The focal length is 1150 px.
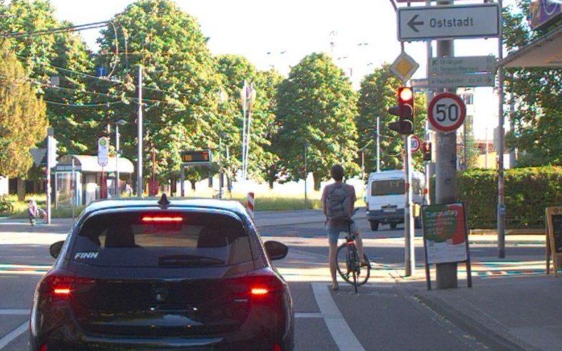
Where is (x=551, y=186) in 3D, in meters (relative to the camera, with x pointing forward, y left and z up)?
(37.18, -8.55, -0.33)

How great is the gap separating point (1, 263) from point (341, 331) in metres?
12.1

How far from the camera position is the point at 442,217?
127 feet

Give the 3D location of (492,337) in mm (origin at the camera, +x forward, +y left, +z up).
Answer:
(11668, -2109, -1544)

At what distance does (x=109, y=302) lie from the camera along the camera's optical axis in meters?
6.98

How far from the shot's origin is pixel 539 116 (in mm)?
42434

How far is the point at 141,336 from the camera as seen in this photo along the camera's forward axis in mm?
6874

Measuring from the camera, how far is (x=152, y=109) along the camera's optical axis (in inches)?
2927

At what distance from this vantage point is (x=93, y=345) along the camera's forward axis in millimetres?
6928

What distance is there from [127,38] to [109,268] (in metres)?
67.7

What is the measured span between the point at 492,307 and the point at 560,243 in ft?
20.0

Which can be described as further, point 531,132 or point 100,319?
point 531,132

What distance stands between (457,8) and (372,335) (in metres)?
6.99

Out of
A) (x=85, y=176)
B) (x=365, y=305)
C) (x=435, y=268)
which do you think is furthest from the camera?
(x=85, y=176)

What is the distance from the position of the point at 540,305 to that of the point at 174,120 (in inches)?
2498

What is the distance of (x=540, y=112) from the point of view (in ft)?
140

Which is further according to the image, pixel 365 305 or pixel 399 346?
pixel 365 305

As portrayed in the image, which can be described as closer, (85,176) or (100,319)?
(100,319)

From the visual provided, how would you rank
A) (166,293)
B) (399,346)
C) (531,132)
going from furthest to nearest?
(531,132)
(399,346)
(166,293)

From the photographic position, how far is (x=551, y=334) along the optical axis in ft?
37.1

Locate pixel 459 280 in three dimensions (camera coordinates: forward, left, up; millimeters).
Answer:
(19195, -2936, -1660)

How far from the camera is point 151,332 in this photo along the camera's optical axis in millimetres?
6859

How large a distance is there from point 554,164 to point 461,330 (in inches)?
1263
